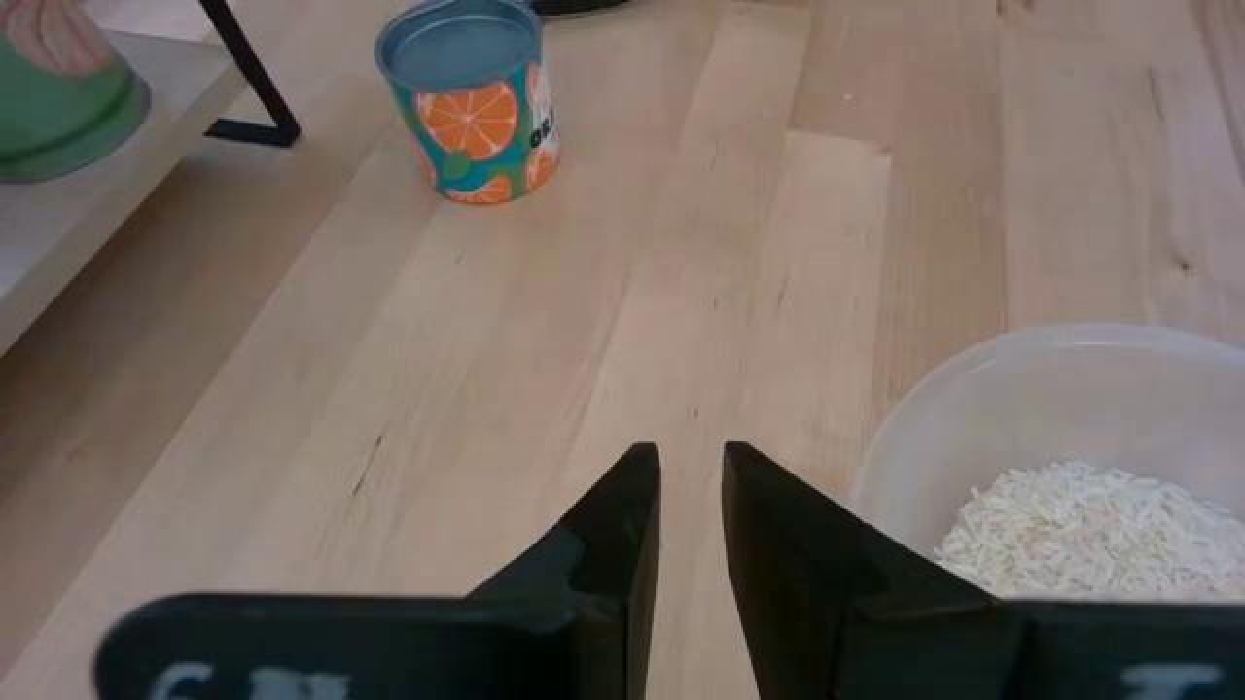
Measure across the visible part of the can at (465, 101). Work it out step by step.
Real span ≈ 5.8 cm
Opposite edges: (402, 111), (550, 89)
Apparent span = sqrt((550 - 402)^2 + (111 - 89)^2) = 150 px
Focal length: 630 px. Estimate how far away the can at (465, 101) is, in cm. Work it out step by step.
Distance = focal length * real span / apparent span = 630 * 5.8 / 150 = 24.4 cm
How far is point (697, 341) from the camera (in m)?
0.232
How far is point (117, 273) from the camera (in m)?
0.262
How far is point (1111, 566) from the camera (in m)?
0.173
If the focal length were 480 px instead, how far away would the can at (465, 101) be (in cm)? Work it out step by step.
Distance = focal length * real span / apparent span = 480 * 5.8 / 150 = 18.6 cm
